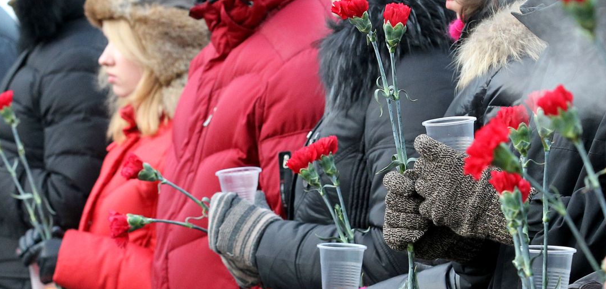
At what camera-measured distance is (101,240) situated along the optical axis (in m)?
7.82

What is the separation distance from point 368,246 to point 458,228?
1093 mm

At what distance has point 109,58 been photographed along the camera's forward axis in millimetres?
8135

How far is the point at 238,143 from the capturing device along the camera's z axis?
6766mm

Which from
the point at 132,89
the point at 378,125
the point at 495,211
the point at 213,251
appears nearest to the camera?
the point at 495,211

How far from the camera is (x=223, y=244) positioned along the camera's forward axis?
18.9 ft

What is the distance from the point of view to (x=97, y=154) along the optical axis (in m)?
8.46

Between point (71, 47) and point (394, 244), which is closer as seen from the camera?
point (394, 244)

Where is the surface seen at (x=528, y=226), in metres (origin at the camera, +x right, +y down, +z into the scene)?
(0.42, 0.15, 4.38)

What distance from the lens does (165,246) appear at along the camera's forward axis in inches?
275

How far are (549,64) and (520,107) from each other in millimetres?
869

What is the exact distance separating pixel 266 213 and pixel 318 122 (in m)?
0.60

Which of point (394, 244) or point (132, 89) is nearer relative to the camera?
point (394, 244)

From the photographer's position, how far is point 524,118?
3690 mm

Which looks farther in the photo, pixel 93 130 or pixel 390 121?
pixel 93 130

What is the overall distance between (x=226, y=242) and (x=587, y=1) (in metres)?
3.42

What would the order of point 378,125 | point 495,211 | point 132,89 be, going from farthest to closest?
point 132,89
point 378,125
point 495,211

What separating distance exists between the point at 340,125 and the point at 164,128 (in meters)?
2.49

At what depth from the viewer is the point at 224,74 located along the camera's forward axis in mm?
7083

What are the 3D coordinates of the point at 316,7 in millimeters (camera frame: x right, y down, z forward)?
(42, -426, 7260)

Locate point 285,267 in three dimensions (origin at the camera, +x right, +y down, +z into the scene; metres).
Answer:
(-0.04, 0.29, 5.49)

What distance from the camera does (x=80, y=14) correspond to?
29.1 ft

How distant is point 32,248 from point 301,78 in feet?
5.72
